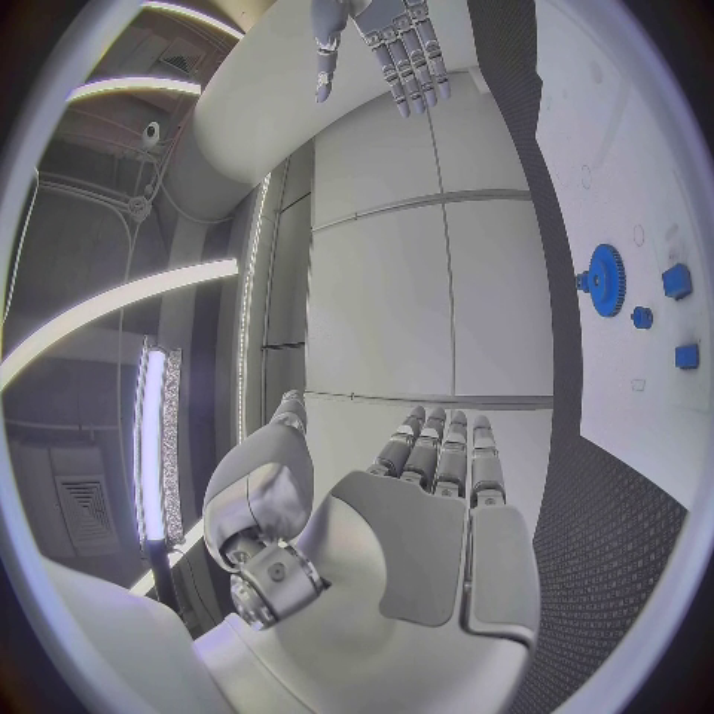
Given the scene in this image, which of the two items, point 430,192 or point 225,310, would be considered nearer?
point 430,192

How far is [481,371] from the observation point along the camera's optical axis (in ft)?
2.883

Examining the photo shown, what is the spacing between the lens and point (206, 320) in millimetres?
1272

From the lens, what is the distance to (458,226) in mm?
903

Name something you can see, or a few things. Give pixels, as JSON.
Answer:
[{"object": "round gear", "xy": [603, 277]}]

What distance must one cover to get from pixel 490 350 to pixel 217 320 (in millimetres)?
1840

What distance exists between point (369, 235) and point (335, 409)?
2.721 feet

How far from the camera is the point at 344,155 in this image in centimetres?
115.6

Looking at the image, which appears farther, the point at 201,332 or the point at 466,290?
the point at 201,332

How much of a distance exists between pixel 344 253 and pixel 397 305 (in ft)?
1.401

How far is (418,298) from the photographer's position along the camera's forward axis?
97.7cm

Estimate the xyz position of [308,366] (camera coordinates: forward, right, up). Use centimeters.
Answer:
(123.6, -31.9, -3.9)

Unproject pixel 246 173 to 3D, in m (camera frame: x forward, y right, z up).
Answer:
(1.127, -0.850, 1.116)

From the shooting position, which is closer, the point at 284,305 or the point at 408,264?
the point at 408,264

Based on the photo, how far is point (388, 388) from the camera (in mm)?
1031

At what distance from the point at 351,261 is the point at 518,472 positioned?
1.309 meters

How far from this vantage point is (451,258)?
92.3cm

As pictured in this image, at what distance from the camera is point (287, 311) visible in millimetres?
1475
